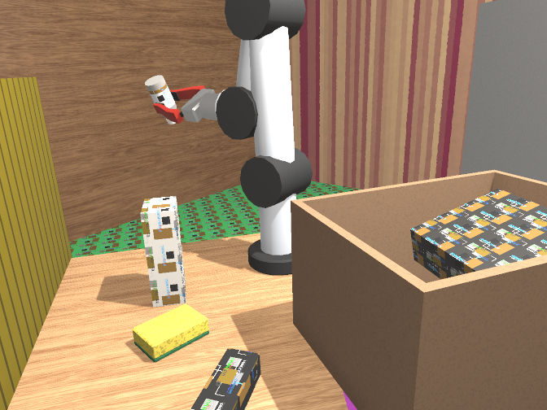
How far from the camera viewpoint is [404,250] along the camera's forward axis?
74.3 centimetres

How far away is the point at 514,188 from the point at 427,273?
0.205m

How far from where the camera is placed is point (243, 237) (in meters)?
1.085

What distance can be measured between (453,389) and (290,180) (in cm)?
48.4

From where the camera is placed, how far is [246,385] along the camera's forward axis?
21.19 inches

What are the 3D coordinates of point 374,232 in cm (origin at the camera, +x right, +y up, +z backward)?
(16.6, -4.6, -70.7)

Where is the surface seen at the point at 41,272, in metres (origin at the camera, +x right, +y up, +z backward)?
(-0.426, -0.125, -0.755)

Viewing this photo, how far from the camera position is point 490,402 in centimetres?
46.4

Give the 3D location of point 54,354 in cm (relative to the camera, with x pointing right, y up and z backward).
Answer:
(-34.8, -23.7, -65.1)

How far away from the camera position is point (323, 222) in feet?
1.816

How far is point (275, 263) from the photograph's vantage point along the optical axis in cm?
87.0

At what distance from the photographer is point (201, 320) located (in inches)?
26.74

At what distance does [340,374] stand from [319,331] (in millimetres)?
68

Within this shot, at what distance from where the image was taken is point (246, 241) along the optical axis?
1.060m

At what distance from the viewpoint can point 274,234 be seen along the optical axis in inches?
34.70

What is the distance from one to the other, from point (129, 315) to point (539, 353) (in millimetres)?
618
